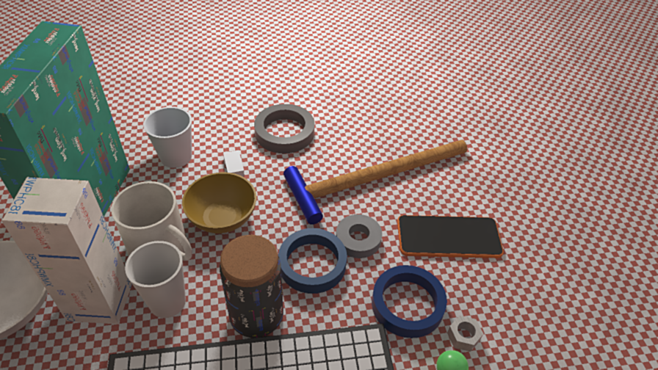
distance the cup at (x=168, y=125) and the point at (x=15, y=41)
(Unit: inches) Format: JSON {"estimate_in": 19.9}
Judging by depth only, is the point at (x=48, y=288) nearer to the viewer than the mug at (x=147, y=211)? Format: JSON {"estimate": true}
Which object lies further away from the lens, the cup at (x=168, y=125) or the point at (x=156, y=236)? Format: JSON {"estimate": "cup at (x=168, y=125)"}
How far away does the point at (x=246, y=55) sit from the point where this was shot (inches)? Format: JSON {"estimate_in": 46.2}
